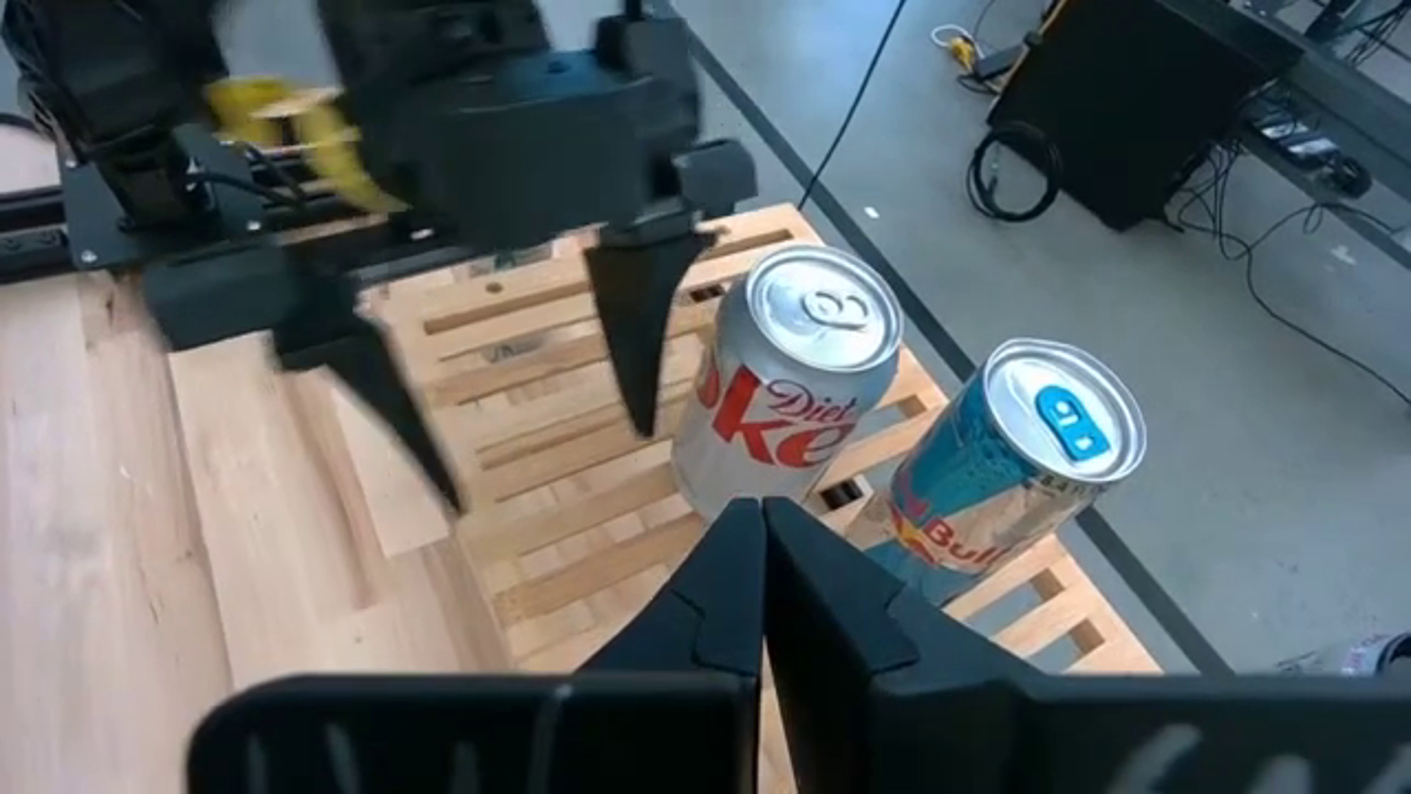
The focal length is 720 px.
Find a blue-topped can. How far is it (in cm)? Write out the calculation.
Position in the image: (1030, 444)
Edge pixels: (941, 414), (1055, 528)
Apparent span = √((1055 − 941)² + (528 − 414)²) = 161 px
Real span ≈ 4.9 cm
Depth = focal length × real span / apparent span = 720 × 4.9 / 161 = 21.9 cm
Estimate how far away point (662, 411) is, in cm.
35.0
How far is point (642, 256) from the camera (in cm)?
23.5
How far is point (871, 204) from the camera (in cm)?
212.4
